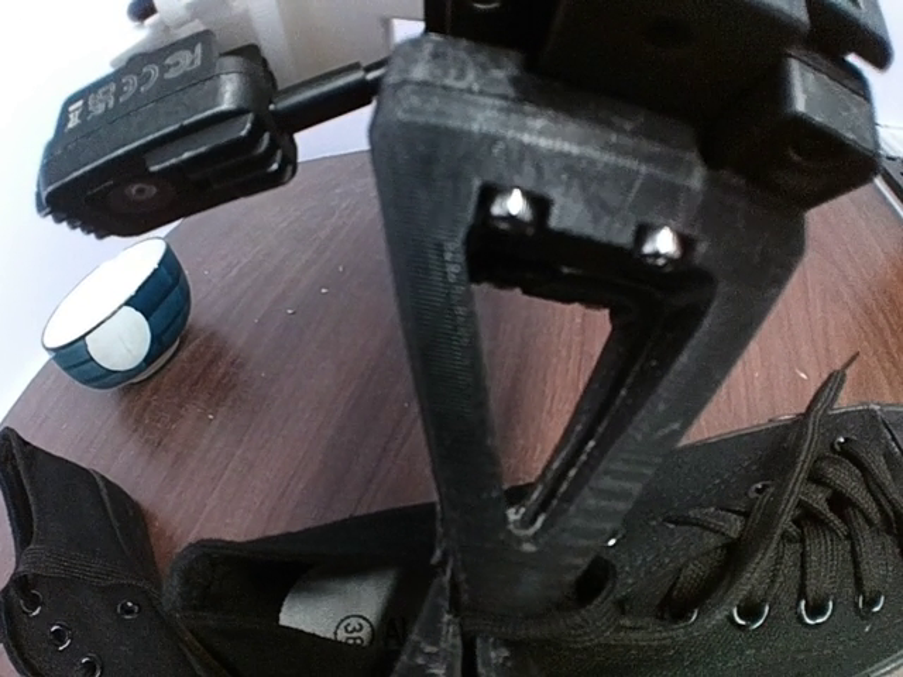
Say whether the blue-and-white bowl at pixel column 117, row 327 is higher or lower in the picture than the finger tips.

higher

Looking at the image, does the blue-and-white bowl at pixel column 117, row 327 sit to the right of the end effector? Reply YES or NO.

NO

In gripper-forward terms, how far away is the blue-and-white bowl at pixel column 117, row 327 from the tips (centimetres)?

14.4 cm

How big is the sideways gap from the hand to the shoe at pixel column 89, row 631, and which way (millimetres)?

120 mm left

